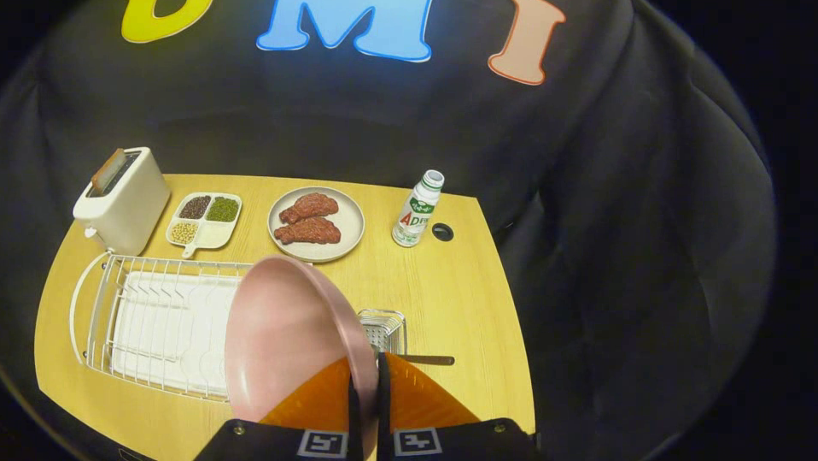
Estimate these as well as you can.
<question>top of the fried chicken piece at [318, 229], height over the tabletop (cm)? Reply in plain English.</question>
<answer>Measured up from the tabletop, the highest point of the fried chicken piece at [318, 229] is at 2 cm.</answer>
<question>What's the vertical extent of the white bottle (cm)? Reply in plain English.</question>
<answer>The white bottle rises 20 cm from the tabletop.</answer>
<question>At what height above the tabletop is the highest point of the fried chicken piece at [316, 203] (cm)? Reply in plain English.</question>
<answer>The top of the fried chicken piece at [316, 203] is 3 cm above the tabletop.</answer>
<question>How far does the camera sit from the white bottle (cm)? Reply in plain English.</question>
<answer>Relative to the camera, the white bottle sits at a depth of 50 cm.</answer>
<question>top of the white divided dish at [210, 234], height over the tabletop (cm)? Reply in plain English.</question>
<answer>Measured up from the tabletop, the highest point of the white divided dish at [210, 234] is at 2 cm.</answer>
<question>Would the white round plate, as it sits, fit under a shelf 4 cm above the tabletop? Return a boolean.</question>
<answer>true</answer>
